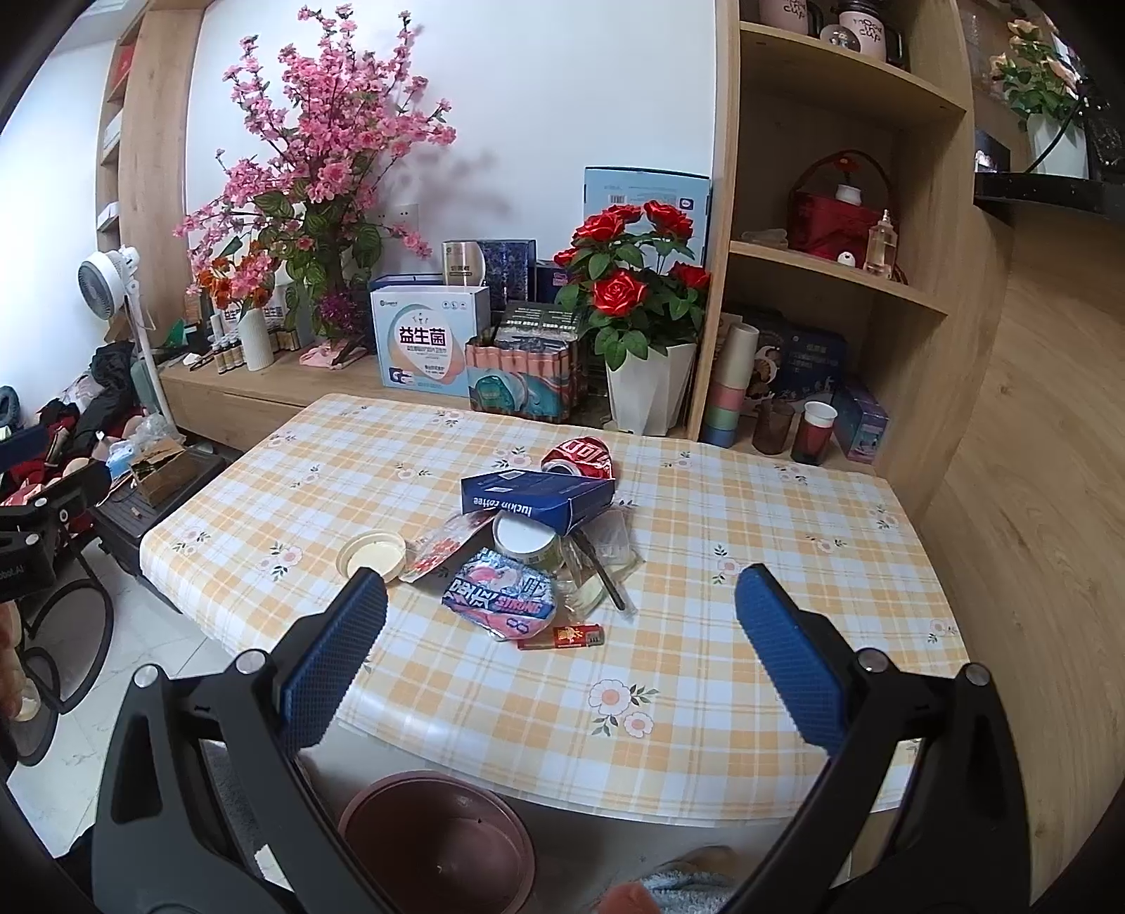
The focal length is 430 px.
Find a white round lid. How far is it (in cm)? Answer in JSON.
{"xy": [371, 552], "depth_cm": 49.3}
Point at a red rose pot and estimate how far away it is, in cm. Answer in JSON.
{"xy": [643, 380], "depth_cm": 72.9}
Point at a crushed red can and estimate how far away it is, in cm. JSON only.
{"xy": [580, 455], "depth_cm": 62.9}
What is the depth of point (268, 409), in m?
0.998
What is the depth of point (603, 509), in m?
0.507
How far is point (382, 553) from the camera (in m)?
0.493
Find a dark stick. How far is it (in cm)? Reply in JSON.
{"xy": [605, 576], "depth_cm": 45.9}
